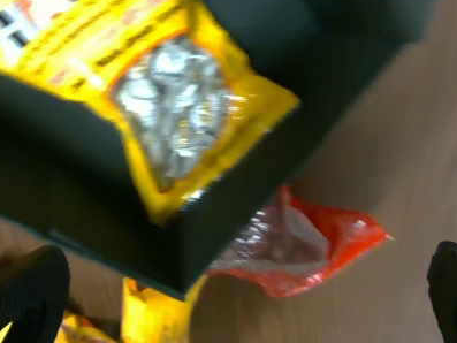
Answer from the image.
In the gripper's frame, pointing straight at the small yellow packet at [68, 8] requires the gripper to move up.
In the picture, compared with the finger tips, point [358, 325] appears lower.
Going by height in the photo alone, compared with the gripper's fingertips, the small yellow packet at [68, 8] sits higher.
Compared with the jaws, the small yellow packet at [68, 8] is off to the left.
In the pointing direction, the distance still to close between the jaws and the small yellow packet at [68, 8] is 4 inches.
